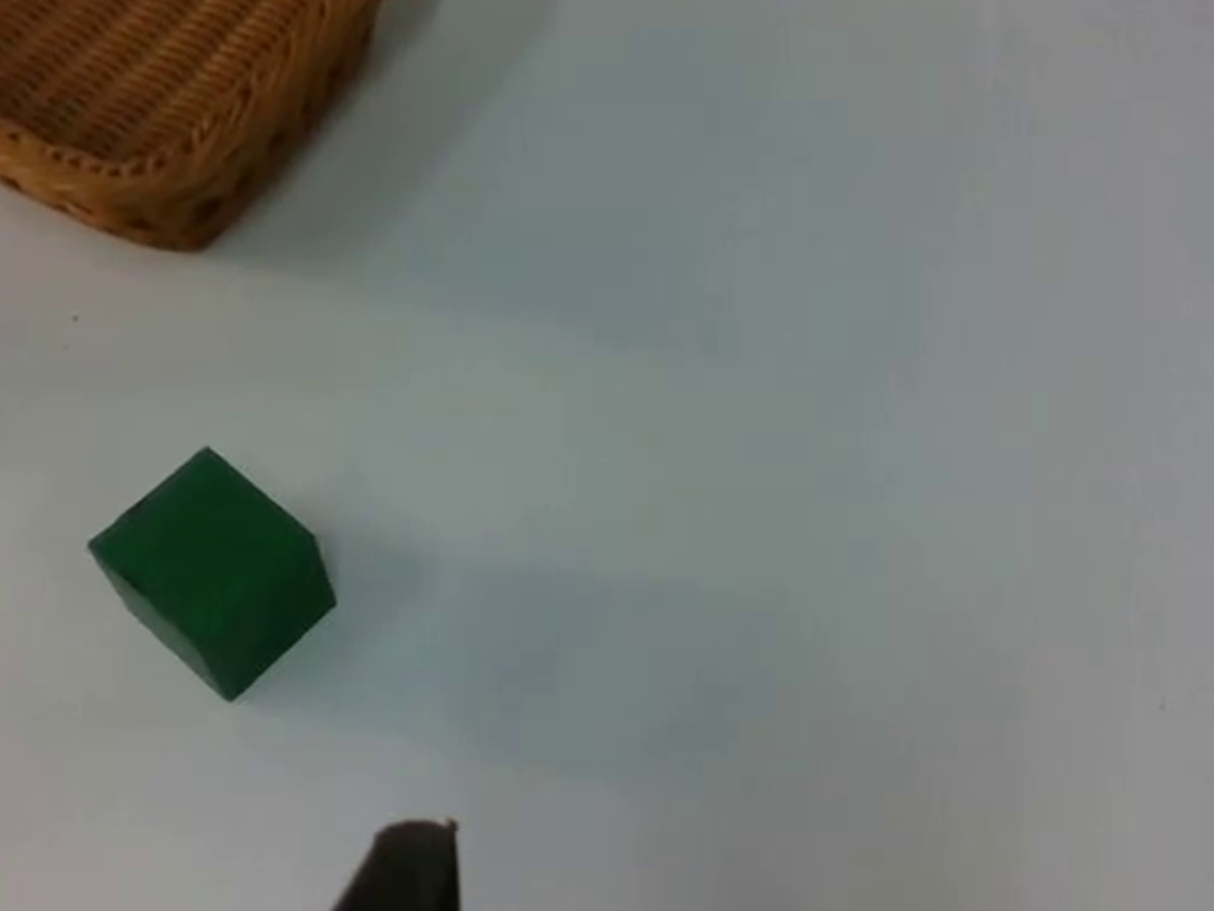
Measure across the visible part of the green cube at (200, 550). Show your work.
Physical size ≈ 6.7 cm
Edge pixels: (145, 496), (294, 644)
Size in the image = √((294 - 145)² + (644 - 496)²) = 210 px
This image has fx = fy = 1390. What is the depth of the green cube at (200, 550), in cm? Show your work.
Distance = focal length · physical size / size in the image = 1390 · 6.7 / 210 = 44.3 cm
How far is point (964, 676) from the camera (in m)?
0.449
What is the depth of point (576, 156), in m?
0.557
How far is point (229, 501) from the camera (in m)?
0.432
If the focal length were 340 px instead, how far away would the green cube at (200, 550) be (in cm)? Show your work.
Distance = focal length · physical size / size in the image = 340 · 6.7 / 210 = 10.8 cm
